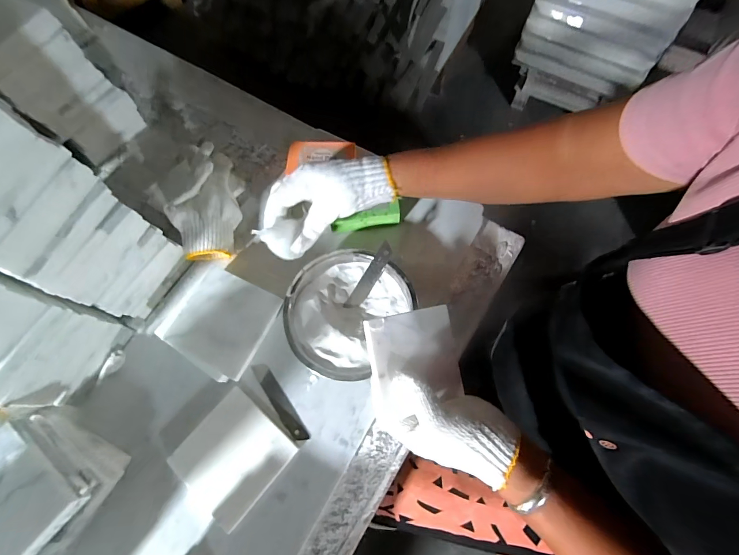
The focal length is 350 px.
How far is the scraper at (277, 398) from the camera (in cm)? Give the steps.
Endpoints: (258, 364), (303, 441)
True size: about 10.3 cm
Size in pixels = sqrt((303 - 258)^2 + (441 - 364)^2) = 89 px
Distance = focal length * true size / size in pixels = 350 * 10.3 / 89 = 40.5 cm
